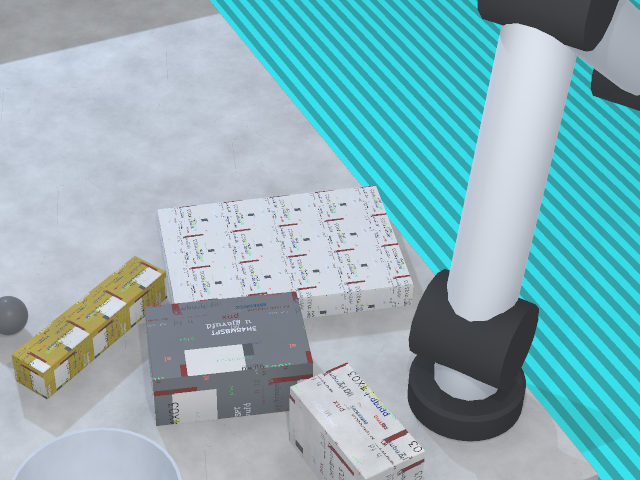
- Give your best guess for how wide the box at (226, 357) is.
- about 0.15 m
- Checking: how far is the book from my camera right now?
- about 1.47 m
